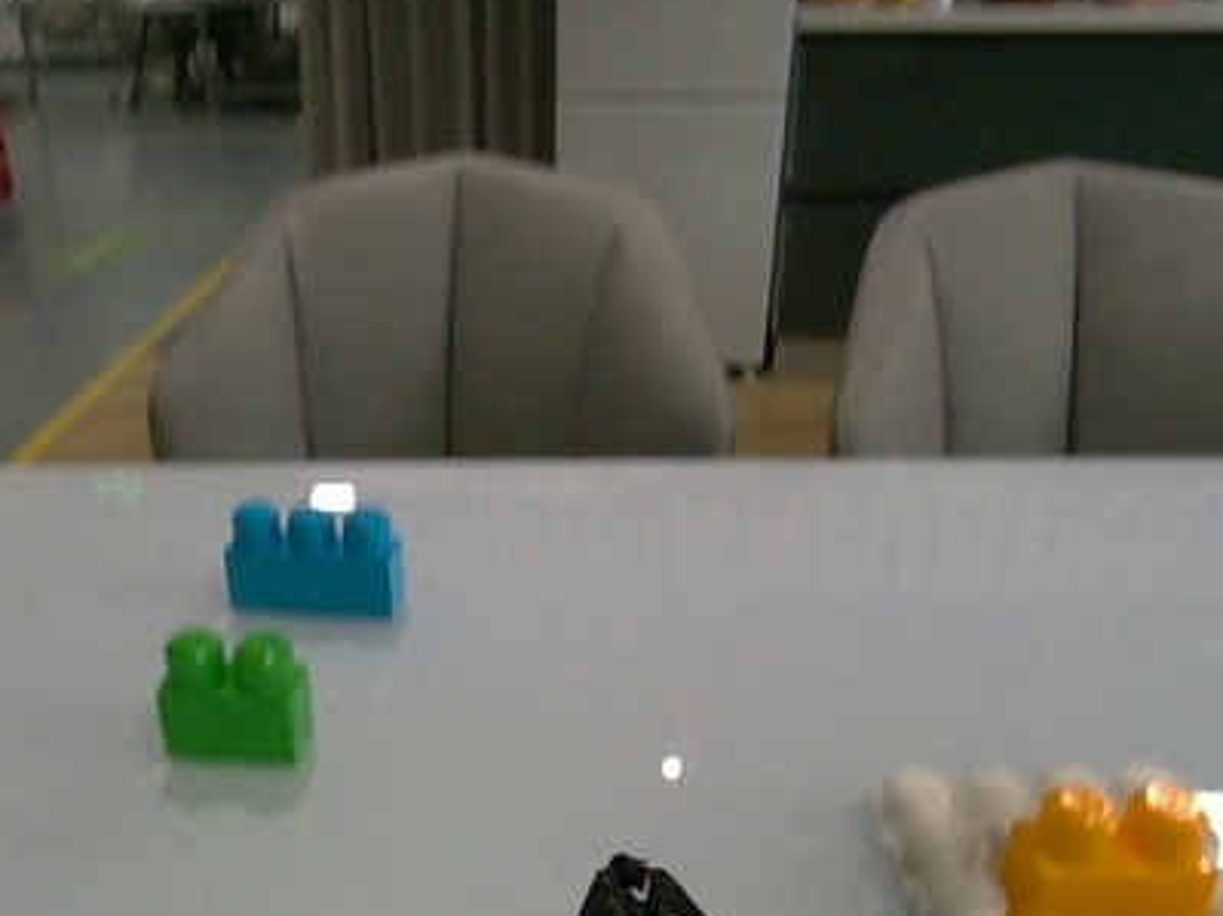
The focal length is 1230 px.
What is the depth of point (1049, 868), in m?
0.425
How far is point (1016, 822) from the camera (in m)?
0.448
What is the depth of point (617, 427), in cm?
100.0
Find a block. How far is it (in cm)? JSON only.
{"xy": [317, 568], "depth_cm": 67.8}
